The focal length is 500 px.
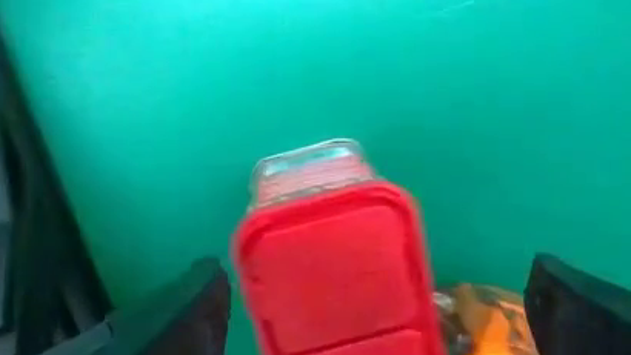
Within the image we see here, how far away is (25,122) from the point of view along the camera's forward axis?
182 mm

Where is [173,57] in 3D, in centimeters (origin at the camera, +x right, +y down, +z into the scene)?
(-5.3, -4.4, 18.8)

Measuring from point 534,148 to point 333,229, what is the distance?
12.2 centimetres

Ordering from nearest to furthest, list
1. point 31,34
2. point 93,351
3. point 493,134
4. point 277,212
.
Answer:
1. point 93,351
2. point 277,212
3. point 31,34
4. point 493,134

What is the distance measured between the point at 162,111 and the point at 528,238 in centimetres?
16.3

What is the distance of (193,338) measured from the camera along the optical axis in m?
0.081

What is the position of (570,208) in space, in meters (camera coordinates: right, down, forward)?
(0.112, 0.014, 0.214)

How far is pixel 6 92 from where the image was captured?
0.175 m

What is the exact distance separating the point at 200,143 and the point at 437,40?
0.100 metres

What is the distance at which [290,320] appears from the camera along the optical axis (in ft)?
0.424

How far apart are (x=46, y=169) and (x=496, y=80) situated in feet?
0.580

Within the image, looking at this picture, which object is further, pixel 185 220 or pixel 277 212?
pixel 185 220

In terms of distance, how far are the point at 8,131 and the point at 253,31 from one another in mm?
90

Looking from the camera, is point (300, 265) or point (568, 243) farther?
point (568, 243)

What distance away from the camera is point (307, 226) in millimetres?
124

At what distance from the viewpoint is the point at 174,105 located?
0.192 meters

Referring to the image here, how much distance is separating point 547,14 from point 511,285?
0.382 feet

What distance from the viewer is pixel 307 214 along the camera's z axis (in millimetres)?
125

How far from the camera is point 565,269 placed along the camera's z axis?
0.094 metres

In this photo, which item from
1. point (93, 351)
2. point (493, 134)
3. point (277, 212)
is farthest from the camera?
point (493, 134)

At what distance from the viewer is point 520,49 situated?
0.195m

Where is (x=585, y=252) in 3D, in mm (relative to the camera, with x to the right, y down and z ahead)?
(123, 34, 220)

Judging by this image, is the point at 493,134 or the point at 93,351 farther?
the point at 493,134
